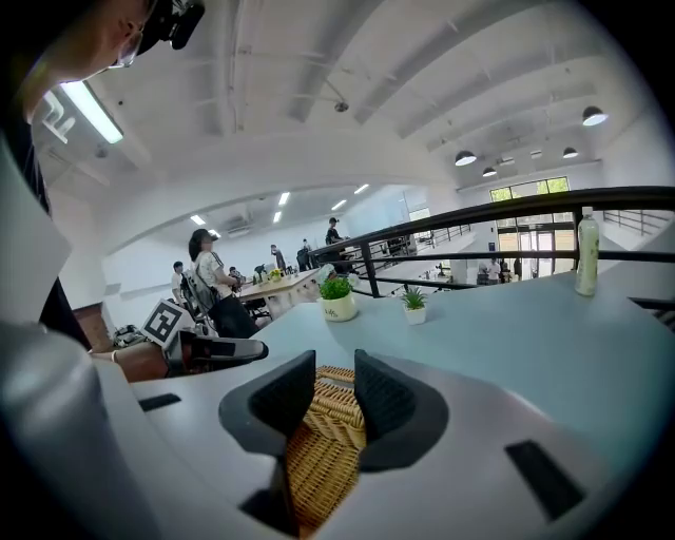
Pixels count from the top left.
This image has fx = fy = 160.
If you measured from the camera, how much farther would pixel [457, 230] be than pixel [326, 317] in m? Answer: 4.75 m
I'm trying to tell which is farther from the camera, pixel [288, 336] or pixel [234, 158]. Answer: pixel [234, 158]
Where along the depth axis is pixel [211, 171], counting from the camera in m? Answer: 1.83 m
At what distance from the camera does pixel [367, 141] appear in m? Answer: 3.01 m
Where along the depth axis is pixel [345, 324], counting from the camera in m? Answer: 0.48 m
